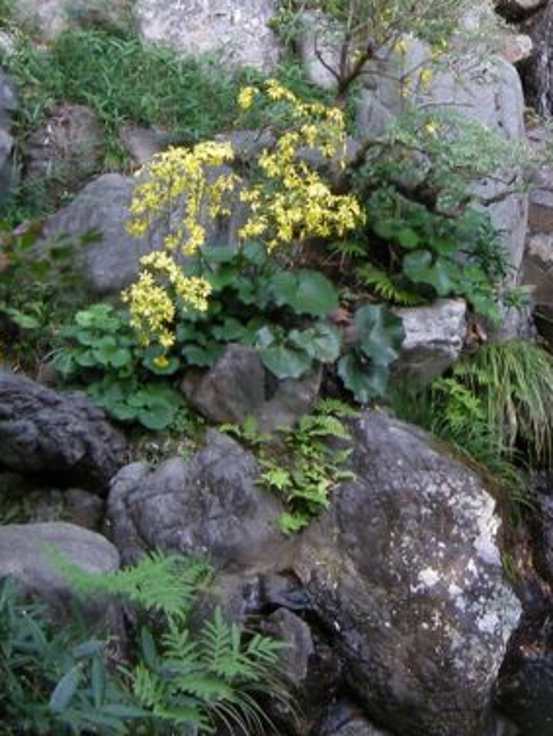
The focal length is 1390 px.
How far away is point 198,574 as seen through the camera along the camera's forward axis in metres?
6.13

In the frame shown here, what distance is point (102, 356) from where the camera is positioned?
7045 mm

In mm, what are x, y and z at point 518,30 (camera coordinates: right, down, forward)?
(2011, -2808, 11243)

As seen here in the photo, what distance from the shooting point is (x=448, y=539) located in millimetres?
6778

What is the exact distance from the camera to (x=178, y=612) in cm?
530

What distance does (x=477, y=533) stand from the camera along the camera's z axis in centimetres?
679

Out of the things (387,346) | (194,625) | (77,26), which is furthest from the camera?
(77,26)

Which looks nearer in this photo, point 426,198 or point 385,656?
point 385,656

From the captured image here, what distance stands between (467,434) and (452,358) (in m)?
0.43

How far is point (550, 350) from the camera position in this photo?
8542 mm

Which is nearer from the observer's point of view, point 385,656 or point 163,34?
point 385,656

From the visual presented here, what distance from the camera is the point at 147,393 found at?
23.2 ft

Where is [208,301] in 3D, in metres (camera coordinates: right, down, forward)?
(-0.34, -0.34, 7.13)

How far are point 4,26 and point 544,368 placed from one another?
396 centimetres

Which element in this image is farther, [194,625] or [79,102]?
[79,102]

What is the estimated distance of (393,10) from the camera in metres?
7.71

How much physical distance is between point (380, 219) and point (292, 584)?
2.15m

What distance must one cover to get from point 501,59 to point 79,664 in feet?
19.4

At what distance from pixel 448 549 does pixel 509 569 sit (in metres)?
1.01

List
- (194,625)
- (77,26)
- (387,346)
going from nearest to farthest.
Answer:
(194,625), (387,346), (77,26)

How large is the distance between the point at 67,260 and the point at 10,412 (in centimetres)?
313

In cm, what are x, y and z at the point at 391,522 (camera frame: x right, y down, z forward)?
(56, 74, 682)

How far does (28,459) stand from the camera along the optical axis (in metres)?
6.65
